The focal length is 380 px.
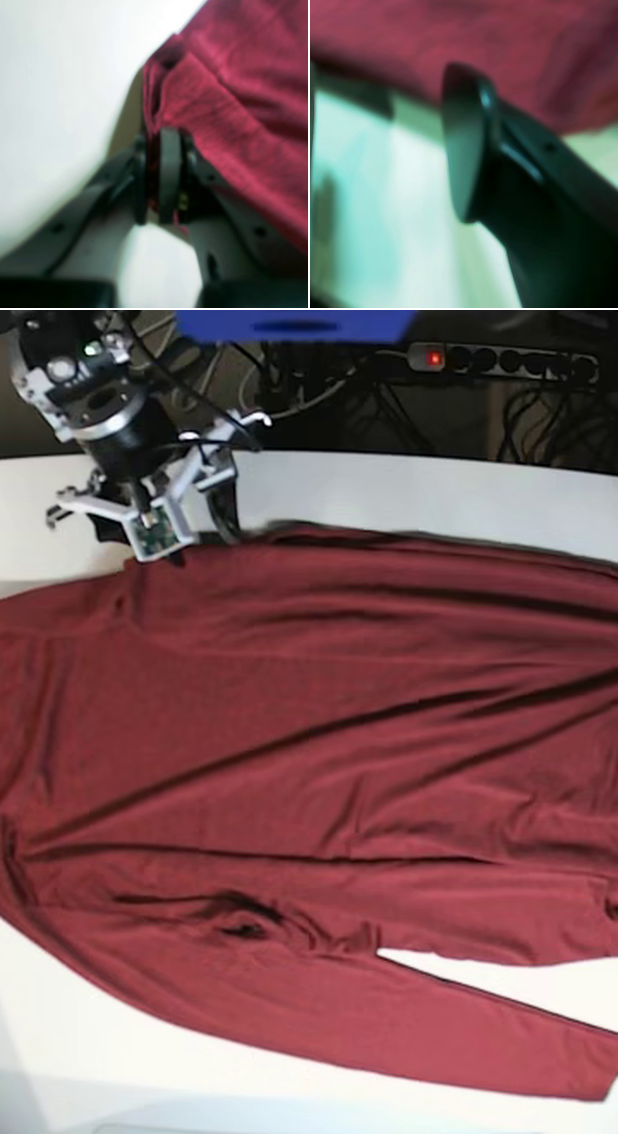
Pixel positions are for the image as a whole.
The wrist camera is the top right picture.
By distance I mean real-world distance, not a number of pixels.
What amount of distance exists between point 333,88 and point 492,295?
9.5cm

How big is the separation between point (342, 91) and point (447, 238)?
0.067m

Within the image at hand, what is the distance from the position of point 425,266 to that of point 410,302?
0.045ft

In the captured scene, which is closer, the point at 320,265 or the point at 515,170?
the point at 515,170

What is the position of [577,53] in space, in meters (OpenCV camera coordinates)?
(0.042, -0.039, 0.155)

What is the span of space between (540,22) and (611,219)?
0.353 ft

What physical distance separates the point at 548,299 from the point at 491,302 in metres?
0.067

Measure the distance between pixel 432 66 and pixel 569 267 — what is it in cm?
9.0

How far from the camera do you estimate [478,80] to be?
9.0 centimetres

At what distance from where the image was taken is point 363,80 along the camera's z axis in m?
0.137

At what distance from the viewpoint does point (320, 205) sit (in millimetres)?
134

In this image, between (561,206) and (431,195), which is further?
(431,195)

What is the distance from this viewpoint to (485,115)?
8.5 cm

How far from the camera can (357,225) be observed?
136 millimetres

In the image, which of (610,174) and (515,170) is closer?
(515,170)

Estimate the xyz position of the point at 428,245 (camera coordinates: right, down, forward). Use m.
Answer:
(-0.013, 0.033, 0.140)

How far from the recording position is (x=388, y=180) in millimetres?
139

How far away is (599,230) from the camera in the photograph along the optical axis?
0.214 feet

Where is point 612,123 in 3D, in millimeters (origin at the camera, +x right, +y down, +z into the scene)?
(53, -12, 155)

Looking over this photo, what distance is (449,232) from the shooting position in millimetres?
141

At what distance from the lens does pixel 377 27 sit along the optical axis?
0.138m
